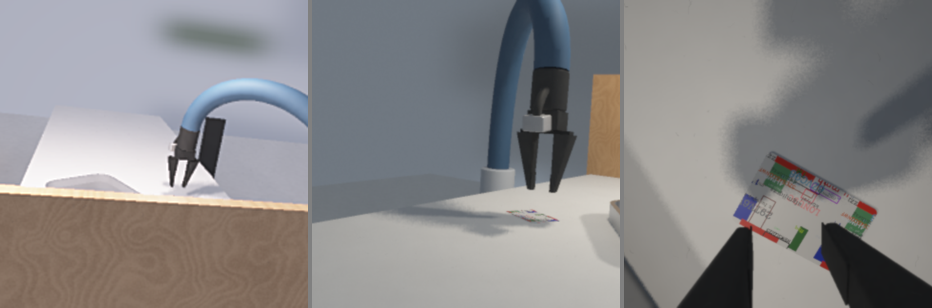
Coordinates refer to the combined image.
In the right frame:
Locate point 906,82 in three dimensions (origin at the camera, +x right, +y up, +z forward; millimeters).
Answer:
(82, 46, 146)

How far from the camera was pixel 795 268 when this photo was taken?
0.505 feet

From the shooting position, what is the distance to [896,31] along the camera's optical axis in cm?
14.2

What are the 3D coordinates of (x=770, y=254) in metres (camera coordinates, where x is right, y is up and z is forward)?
(-0.006, -0.071, 0.151)

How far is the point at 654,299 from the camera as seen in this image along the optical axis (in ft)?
0.49

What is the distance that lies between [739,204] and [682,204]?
0.130 feet

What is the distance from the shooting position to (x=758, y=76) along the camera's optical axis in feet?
0.45

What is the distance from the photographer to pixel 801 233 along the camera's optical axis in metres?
0.15

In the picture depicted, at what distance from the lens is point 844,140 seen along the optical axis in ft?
0.48

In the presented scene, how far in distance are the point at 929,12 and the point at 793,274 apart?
0.19 metres

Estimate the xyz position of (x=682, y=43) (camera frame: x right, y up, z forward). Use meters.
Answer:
(-0.061, 0.070, 0.131)

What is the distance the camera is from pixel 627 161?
0.447 ft

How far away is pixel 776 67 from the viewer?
0.14m

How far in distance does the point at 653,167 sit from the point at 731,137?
0.06m

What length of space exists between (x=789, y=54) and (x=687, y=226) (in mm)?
133

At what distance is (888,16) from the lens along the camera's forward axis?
14.1 centimetres
